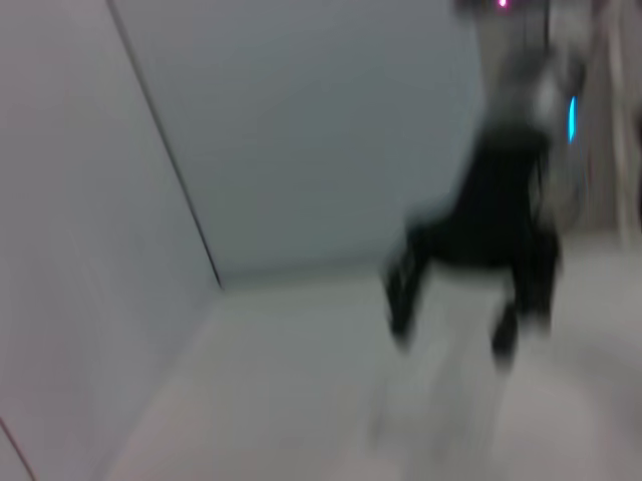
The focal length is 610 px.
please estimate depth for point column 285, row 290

83.6 cm, roughly.

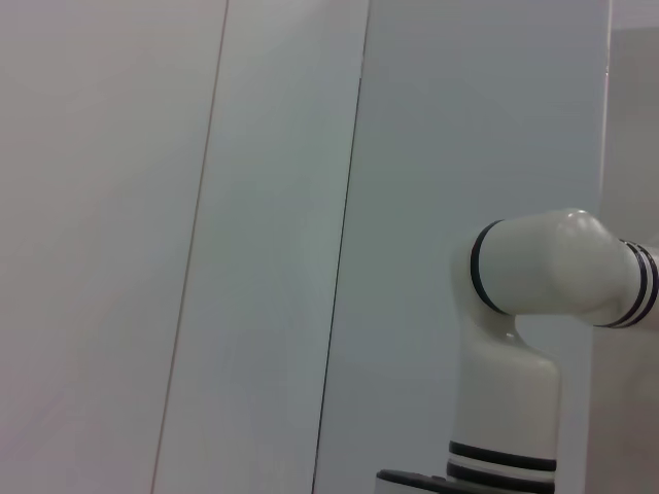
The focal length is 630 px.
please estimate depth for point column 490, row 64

104.0 cm, roughly.

